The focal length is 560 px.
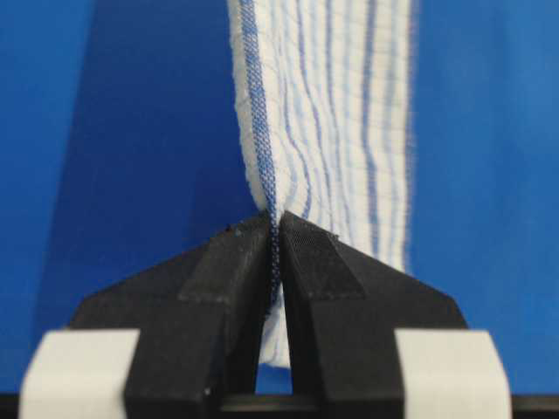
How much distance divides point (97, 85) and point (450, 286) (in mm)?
200

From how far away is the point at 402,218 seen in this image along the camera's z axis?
10.74 inches

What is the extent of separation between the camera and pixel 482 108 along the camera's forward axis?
295 millimetres

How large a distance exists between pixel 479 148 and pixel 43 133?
22.0 cm

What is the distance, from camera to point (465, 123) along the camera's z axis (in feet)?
0.957

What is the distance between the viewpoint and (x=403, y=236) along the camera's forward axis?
272 millimetres

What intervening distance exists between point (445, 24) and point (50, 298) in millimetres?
245

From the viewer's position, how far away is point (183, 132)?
0.272 meters

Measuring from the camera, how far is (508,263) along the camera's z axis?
278 mm

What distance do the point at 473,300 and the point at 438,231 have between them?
0.037m

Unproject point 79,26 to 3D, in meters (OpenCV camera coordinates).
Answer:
(-0.096, -0.091, 0.280)

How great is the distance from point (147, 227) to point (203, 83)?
0.255 feet

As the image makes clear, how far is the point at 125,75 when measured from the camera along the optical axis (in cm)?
27.6

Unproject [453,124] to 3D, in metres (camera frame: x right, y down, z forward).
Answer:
(0.096, -0.043, 0.291)

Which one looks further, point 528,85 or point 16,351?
point 528,85

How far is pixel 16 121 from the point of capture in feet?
0.873

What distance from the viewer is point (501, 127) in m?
0.295

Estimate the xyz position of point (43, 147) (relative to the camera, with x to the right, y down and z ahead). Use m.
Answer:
(-0.108, -0.028, 0.265)

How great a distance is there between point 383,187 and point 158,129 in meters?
0.114
